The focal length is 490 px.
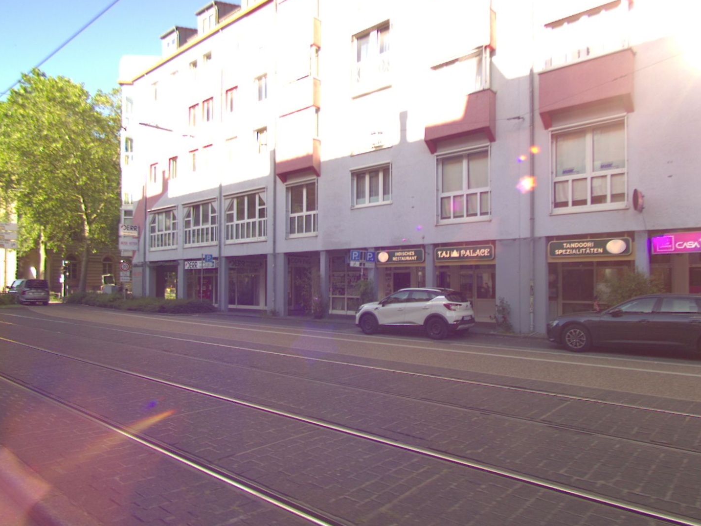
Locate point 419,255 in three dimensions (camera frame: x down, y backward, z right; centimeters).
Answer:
(-28, -1872, 265)

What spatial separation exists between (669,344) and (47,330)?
17.4 meters

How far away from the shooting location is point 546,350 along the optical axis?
1345cm

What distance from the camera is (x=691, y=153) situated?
13209 millimetres

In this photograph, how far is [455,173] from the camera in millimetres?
18036

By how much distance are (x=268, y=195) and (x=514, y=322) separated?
545 inches

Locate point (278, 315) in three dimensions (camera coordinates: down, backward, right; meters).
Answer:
(2.50, -23.76, -3.53)

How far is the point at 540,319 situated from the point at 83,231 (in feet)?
148

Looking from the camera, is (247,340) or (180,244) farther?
(180,244)

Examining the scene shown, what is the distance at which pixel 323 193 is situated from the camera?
22.2m

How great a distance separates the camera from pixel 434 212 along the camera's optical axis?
720 inches

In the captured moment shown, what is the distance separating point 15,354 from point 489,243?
1407 centimetres

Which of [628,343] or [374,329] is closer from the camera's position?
[628,343]

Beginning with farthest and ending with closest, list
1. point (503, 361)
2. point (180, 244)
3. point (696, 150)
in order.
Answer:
point (180, 244) > point (696, 150) > point (503, 361)

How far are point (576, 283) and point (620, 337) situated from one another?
33.1ft

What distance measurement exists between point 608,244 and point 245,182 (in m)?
17.8

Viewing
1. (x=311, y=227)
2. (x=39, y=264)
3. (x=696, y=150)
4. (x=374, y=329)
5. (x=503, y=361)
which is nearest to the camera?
(x=503, y=361)

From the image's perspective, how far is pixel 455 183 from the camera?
18.1m

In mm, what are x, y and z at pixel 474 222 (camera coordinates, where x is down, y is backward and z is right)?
(-1410, -17477, 4393)

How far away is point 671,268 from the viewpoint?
15960mm

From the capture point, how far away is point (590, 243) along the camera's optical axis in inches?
583

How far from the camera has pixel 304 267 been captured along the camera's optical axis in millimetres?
25834

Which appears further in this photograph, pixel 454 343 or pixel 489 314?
pixel 489 314
